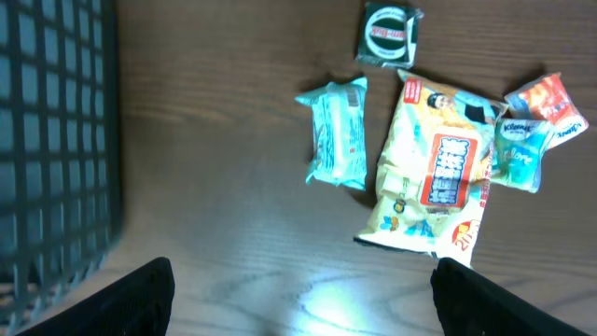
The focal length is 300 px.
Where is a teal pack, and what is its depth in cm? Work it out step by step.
Pixel: (338, 133)
Opposite edges: (330, 183), (331, 82)
Apparent size = sqrt((331 - 330)**2 + (183 - 82)**2) = 101 px
True size ~ 11.2 cm
Depth = focal length * true size / apparent size = 300 * 11.2 / 101 = 33.3 cm
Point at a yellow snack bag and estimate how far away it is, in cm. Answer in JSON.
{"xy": [431, 177], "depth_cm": 32.8}
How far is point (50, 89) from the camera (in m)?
0.24
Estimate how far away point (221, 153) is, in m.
0.36
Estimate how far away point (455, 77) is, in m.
0.35
